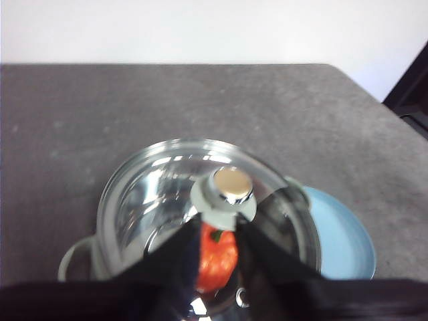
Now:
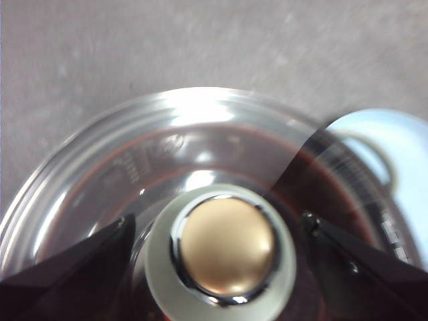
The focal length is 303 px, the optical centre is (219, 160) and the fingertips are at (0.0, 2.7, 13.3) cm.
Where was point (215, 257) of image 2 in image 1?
[229, 184]
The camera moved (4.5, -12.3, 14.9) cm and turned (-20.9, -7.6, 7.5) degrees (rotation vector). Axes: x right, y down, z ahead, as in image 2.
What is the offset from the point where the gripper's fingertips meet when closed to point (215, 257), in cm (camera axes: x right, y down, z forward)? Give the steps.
Match in image 1: (229, 184)
Lens distortion: small
Without the rotation = (229, 184) rotated by (20.9, 7.6, -7.5) degrees = (267, 66)
Disparity in y = 66 - 257 = -191 px
Pixels from centre = 66 - 160 = -94 px
Depth = (focal length · move down - pixels from centre · move ahead) / disparity = (303 · (-12.3) - (-94) · 14.9) / (-191) = (-3726.9 - (-1400.6)) / (-191) = -2326.3 / (-191) = 12.2 cm
Right of the camera = (x - centre x) · depth / focal length = (215 - 219) · 12.2 / 303 = -0.2 cm
Down from the camera = (y - centre y) · depth / focal length = (257 - 160) · 12.2 / 303 = 3.9 cm
From the fingertips = (right, down, depth) - fingertips = (-0.2, 3.9, 12.2) - (0.0, 2.7, 13.3) = (-0.2, 1.2, -1.1) cm
Is that point where the fingertips would close? yes
